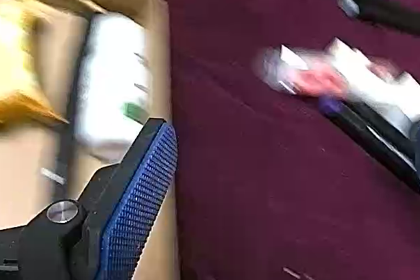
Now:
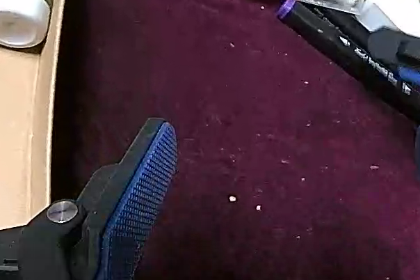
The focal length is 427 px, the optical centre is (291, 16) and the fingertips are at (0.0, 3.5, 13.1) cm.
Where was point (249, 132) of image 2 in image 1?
[302, 216]
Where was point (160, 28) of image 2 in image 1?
[226, 135]
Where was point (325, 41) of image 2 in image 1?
[360, 134]
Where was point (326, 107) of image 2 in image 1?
[362, 192]
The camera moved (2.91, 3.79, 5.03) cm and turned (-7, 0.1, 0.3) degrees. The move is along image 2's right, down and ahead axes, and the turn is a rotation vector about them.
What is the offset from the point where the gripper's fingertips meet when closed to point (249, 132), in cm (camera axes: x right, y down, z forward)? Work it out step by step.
Same point in image 1: (302, 216)
Lens distortion: large, but it mostly cancels out here
With the camera's turn undone = (302, 216) rotated by (7, -0.1, -0.3) degrees = (302, 155)
Shift in x = 302 - 249 = 53 px
Pixels from centre = 302 - 291 = 11 px
Depth = (focal length * move right - pixels from centre * move ahead) / shift = (427 * 2.91 - 11 * 5.03) / 53 = (1242.57 - 55.33) / 53 = 1187.24 / 53 = 22.4 cm
Right of the camera: about -2.3 cm
Down from the camera: about 6.2 cm
From the fingertips = (right, down, depth) - fingertips = (-2.3, 6.2, 22.4) - (0.0, 3.5, 13.1) = (-2.3, 2.7, 9.3) cm
Is that point where the fingertips would close? no
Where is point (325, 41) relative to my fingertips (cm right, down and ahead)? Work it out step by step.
Same point in image 1: (360, 134)
Lens distortion: too large to triangulate
Depth by eye: about 26.9 cm
Right of the camera = (x - centre x) * depth / focal length = (325 - 291) * 26.9 / 427 = 2.1 cm
Down from the camera = (y - centre y) * depth / focal length = (41 - 16) * 26.9 / 427 = 1.6 cm
From the fingertips = (right, down, depth) - fingertips = (2.1, 1.6, 26.9) - (0.0, 3.5, 13.1) = (2.1, -1.9, 13.8) cm
Is that point where the fingertips would close? no
